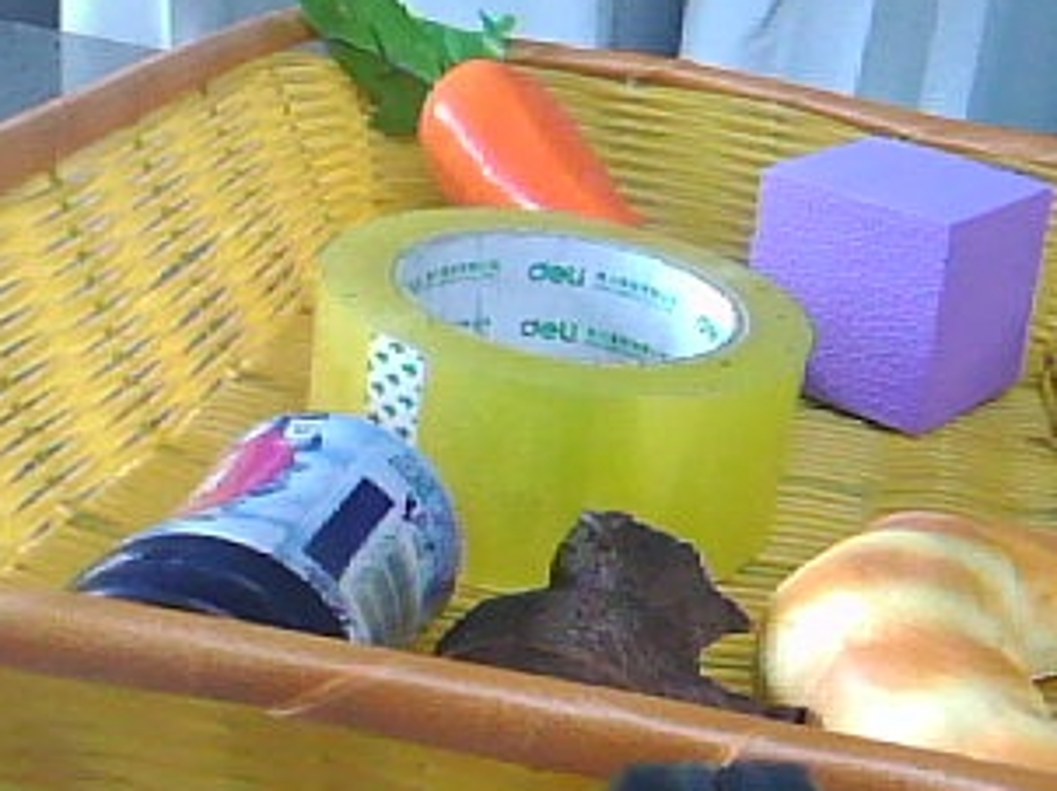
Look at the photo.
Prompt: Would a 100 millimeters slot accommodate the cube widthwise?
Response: yes

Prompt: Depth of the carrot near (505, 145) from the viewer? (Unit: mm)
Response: approximately 487 millimeters

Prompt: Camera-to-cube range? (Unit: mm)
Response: approximately 445 millimeters

